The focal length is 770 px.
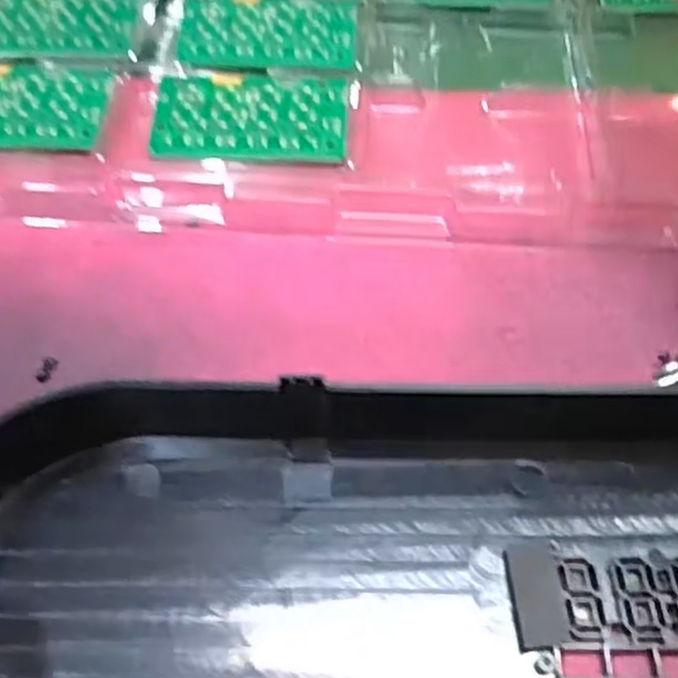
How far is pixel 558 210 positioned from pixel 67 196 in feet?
0.728

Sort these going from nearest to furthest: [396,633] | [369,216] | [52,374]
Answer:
[396,633] < [52,374] < [369,216]

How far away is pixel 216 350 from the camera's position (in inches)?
12.15

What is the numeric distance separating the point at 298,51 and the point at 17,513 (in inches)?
10.53

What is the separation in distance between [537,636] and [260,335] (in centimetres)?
15.2

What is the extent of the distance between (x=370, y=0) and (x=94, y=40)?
149 mm

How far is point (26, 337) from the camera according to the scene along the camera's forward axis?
0.312 meters

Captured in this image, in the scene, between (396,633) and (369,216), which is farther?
(369,216)

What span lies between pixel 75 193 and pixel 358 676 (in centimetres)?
23.6

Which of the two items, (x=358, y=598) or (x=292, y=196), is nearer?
(x=358, y=598)

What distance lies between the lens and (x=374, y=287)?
32.5 cm

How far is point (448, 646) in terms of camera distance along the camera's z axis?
0.822 ft

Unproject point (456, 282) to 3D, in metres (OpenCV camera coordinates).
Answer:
(0.050, -0.024, 0.328)

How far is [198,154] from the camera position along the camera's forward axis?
0.362 meters

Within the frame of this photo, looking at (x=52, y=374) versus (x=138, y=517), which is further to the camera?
(x=52, y=374)

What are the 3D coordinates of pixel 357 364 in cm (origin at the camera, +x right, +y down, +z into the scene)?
(0.7, 1.0, 30.6)

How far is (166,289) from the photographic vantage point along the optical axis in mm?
327

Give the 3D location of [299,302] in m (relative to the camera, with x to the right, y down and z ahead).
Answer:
(-0.016, -0.015, 0.323)

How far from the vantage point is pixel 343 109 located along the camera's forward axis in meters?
0.370

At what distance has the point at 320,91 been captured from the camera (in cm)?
37.3

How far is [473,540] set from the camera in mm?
267

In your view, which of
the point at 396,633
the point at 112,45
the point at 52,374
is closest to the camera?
the point at 396,633
